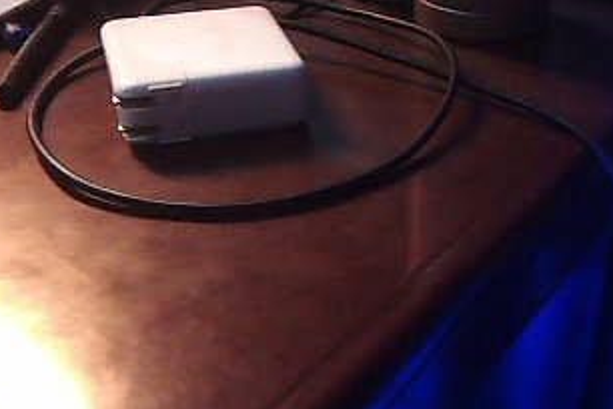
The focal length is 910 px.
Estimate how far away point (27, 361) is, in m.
0.274
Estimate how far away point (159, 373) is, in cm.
27.1
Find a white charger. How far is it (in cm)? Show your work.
Pixel: (197, 75)
Opposite edges: (114, 85), (300, 58)
Apparent span = sqrt((300 - 114)**2 + (85 - 58)**2) = 188 px
Physical span ~ 7.7 cm
Distance = focal length * physical span / apparent span = 910 * 7.7 / 188 = 37.3 cm
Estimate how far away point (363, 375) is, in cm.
27.8
